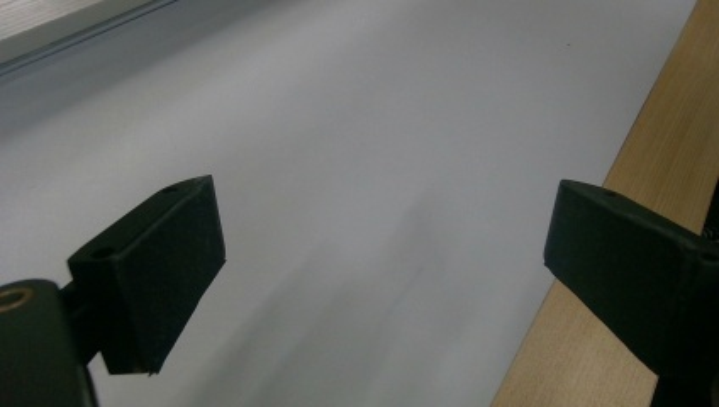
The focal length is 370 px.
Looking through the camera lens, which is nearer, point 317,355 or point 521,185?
point 317,355

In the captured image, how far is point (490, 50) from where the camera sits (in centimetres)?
22.7

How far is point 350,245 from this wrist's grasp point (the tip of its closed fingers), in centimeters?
3.8

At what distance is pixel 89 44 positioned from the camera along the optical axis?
0.626 feet

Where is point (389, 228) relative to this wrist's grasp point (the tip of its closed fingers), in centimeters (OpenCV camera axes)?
(0.2, 0.4, 4.0)

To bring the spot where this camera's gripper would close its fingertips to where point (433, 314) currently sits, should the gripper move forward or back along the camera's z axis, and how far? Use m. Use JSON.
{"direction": "forward", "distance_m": 0.022}

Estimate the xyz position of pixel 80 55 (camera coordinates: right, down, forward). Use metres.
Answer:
(-0.142, -0.076, 0.187)

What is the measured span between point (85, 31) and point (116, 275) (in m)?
0.19

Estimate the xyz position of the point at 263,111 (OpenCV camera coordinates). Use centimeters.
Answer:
(-4.6, -4.5, 18.0)

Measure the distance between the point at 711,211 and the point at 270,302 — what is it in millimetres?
215

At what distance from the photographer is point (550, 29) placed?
245 mm

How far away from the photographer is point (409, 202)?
0.16 metres

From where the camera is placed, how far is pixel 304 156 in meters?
0.17

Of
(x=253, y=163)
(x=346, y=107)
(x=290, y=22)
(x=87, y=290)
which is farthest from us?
(x=290, y=22)

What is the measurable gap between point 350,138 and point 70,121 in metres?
0.13

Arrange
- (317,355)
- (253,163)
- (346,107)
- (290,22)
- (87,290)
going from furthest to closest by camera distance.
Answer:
(290,22), (346,107), (253,163), (317,355), (87,290)

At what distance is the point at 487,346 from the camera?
13.0 centimetres

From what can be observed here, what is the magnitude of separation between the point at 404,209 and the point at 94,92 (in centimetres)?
15.8

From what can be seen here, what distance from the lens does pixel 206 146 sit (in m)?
0.17

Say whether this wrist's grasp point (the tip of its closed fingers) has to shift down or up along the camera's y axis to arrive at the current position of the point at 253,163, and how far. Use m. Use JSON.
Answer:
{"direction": "up", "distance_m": 0.024}

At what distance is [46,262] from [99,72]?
0.10 meters

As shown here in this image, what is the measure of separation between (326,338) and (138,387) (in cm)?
6.0

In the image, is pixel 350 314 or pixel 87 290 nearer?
pixel 87 290

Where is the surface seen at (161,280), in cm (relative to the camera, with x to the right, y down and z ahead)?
(-3.9, 1.6, 7.4)

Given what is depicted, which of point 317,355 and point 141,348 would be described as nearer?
point 141,348

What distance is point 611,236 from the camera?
0.250 ft

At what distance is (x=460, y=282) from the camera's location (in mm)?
143
